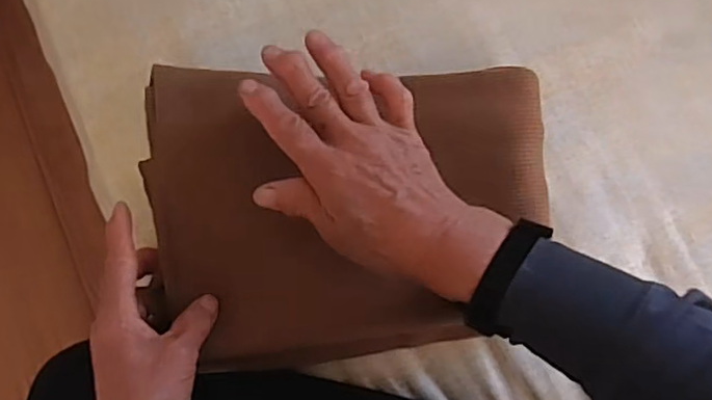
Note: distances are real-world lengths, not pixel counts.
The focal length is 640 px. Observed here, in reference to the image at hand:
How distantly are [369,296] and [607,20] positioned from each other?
30.4 centimetres

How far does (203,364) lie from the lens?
0.475 m

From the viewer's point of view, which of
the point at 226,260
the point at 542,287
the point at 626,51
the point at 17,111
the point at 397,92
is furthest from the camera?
the point at 17,111

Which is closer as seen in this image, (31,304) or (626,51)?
(626,51)

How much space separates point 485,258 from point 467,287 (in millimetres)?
20

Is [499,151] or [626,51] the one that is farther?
[626,51]

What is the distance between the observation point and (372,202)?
394 mm

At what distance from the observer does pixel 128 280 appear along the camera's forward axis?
0.443 metres

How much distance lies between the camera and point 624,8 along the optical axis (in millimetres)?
538

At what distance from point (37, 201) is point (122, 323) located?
703 mm

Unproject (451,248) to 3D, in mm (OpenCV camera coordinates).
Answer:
(56, 29, 381)

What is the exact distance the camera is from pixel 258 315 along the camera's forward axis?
486mm

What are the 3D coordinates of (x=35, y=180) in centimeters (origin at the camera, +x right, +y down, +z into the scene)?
(-51.1, -3.2, 102.3)

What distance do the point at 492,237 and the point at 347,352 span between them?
16.6 centimetres

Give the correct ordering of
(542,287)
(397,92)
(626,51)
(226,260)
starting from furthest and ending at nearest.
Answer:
(626,51)
(226,260)
(397,92)
(542,287)

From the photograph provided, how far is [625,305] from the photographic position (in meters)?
0.348

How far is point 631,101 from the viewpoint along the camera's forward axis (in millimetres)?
531

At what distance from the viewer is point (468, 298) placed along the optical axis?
1.236 feet

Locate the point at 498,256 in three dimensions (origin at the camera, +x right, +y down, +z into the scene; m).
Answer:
(0.083, 0.032, 0.375)

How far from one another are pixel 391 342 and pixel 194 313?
14.5cm

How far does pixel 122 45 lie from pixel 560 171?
364 millimetres

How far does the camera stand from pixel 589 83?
1.738 feet

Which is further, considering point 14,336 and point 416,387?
point 14,336
